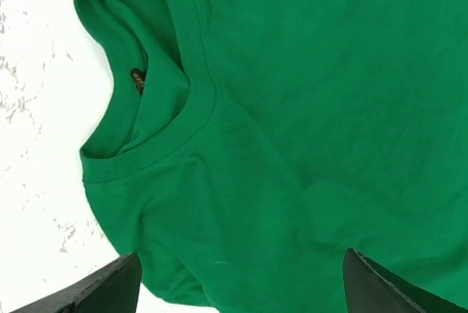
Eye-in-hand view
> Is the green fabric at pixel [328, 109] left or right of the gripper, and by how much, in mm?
right by 61
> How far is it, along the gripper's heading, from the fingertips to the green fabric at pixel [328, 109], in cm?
15.7
